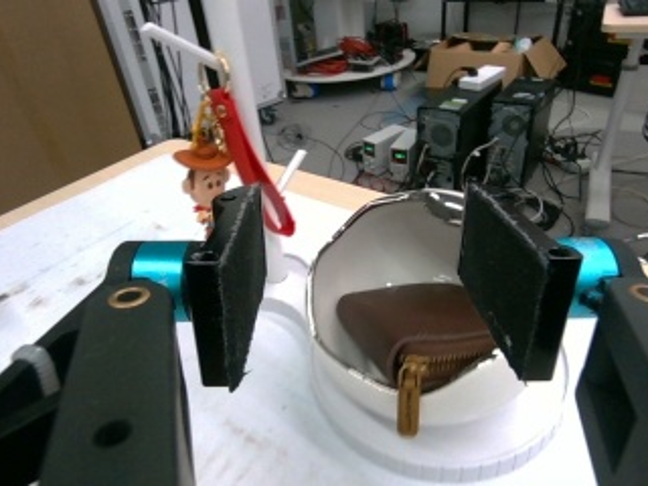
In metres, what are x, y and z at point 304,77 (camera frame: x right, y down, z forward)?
(-0.116, -1.001, 2.666)

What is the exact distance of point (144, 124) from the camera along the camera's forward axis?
193.9cm

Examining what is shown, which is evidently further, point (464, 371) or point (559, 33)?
point (559, 33)

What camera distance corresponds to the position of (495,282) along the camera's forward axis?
10.0 cm

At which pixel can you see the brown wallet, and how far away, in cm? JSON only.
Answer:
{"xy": [416, 329], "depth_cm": 21.2}

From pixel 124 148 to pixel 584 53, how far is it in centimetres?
244.6

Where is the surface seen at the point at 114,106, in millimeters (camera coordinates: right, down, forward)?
(-851, -555, 1782)

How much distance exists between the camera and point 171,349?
60 millimetres

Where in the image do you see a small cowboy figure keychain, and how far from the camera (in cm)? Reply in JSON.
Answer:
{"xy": [205, 173], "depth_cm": 29.4}

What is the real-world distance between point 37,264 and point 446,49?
100.43 inches

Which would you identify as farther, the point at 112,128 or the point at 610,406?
the point at 112,128

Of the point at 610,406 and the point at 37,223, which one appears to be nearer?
the point at 610,406

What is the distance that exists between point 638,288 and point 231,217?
3.05 inches

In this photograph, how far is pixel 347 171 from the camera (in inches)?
75.83

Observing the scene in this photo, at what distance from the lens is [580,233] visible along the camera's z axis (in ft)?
4.407

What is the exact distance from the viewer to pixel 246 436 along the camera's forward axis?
0.266 metres

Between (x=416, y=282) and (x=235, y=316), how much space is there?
0.215m

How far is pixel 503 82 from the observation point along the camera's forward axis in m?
1.719

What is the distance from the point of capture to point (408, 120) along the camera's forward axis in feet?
7.668
